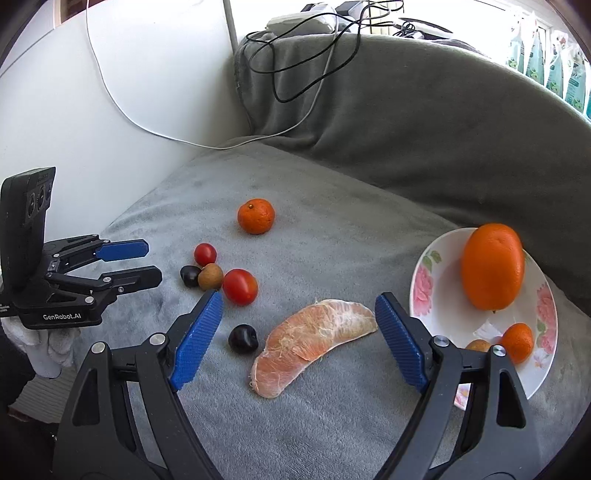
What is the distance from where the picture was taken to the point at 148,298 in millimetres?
203

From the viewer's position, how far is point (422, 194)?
0.270 m

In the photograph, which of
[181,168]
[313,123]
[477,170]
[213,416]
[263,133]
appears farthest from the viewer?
[263,133]

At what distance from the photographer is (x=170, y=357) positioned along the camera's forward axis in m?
0.062

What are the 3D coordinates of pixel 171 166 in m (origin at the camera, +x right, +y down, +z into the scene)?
(-0.239, -0.127, 0.375)

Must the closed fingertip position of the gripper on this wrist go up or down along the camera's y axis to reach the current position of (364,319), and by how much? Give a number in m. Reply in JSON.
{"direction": "down", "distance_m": 0.032}

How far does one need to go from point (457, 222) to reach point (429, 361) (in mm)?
249

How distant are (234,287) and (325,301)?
0.251ft

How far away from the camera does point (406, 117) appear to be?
22.4 cm

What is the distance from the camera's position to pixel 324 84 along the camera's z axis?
26.8 cm

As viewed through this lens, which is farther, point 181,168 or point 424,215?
point 181,168

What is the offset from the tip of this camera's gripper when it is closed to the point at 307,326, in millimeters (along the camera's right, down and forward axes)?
(6, 31, 25)

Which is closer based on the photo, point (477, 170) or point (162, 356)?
point (162, 356)

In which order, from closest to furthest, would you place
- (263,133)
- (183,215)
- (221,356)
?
(221,356), (183,215), (263,133)

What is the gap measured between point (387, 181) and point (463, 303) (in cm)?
19.7

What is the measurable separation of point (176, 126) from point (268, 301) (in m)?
0.354

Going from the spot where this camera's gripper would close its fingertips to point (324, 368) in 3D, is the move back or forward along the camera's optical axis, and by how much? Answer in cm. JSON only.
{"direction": "forward", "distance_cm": 2.1}

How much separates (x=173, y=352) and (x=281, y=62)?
375 mm

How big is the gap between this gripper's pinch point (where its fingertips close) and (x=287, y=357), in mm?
55

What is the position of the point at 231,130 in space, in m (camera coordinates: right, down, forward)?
(-0.139, -0.216, 0.432)

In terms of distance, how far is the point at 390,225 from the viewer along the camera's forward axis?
23.7 cm

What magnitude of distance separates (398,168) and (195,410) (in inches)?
13.78

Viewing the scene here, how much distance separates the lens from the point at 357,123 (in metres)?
0.278

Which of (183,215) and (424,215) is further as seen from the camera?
(183,215)

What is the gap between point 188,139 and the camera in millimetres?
373

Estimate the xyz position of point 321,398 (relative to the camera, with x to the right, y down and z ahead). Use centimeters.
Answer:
(1.8, 12.1, 13.4)

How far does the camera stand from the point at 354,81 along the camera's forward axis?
9.34 inches
